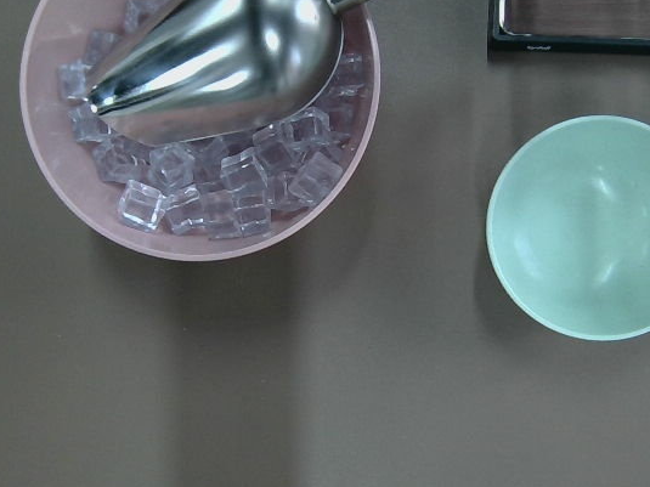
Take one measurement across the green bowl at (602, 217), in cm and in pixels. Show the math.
Real size ≈ 13.6 cm
Edges: (601, 115), (601, 339)
Size in the image = 339 - 115 = 224 px
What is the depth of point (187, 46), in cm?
29.8
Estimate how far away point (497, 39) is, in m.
0.387
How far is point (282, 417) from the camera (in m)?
0.398
